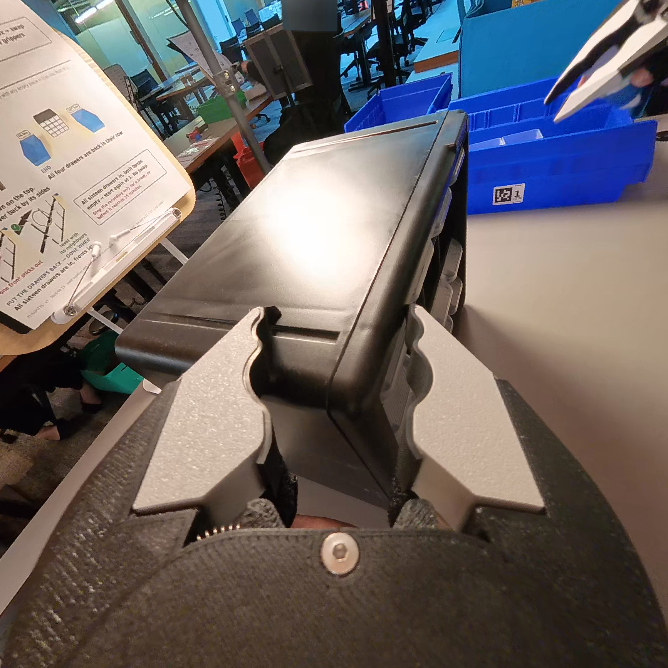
Tell me how far into the scene point x=625, y=322 sits, measured from the camera. [centimeters] Digits only. Answer: 31.5
So how far away from us is point x=529, y=265 in this picture in centimeters? Digits only. Answer: 40.2
Of point x=69, y=163 and point x=454, y=93, which lies nearer to the camera? Answer: point x=69, y=163
So which is further, point x=25, y=417 or point x=567, y=541? Answer: point x=25, y=417
